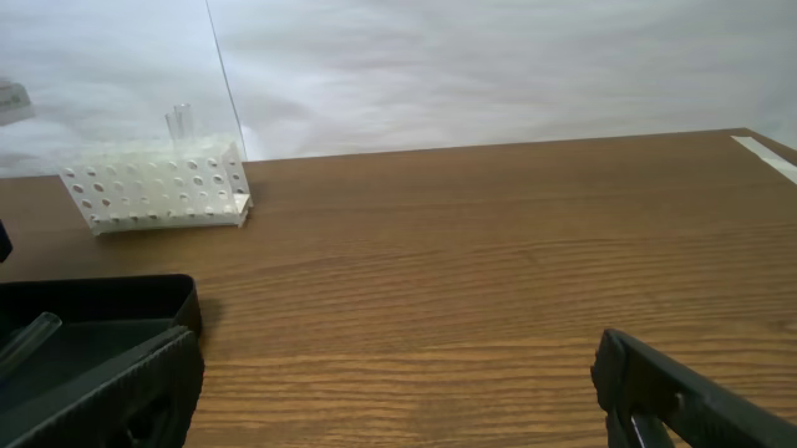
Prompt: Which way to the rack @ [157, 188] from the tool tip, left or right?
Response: left

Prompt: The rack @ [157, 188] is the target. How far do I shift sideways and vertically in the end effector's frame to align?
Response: left 27.0 cm, down 10.0 cm

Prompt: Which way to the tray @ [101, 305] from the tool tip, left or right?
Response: left

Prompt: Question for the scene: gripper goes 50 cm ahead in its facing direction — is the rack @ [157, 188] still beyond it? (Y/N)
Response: N

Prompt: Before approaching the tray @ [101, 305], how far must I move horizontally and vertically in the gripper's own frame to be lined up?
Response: left 25.5 cm, down 14.7 cm

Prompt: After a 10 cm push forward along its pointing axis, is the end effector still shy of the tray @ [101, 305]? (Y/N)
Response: Y

